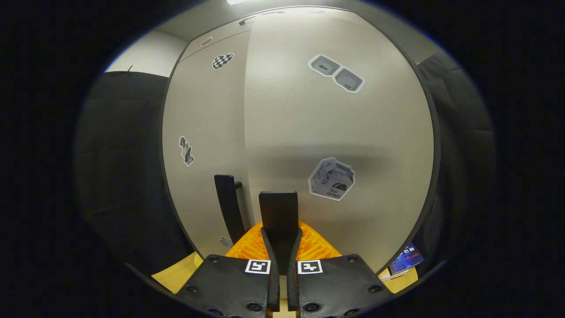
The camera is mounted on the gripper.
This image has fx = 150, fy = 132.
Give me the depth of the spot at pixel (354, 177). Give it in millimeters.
It's about 143 mm away.

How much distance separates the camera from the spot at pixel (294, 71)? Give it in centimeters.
Close to 14 cm.

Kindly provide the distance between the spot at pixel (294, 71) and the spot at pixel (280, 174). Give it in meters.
~0.14 m

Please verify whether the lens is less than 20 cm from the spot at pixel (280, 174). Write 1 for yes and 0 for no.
1

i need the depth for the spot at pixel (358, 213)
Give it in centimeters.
It's roughly 15 cm from the lens.

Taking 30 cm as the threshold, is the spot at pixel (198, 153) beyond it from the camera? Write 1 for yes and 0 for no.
0

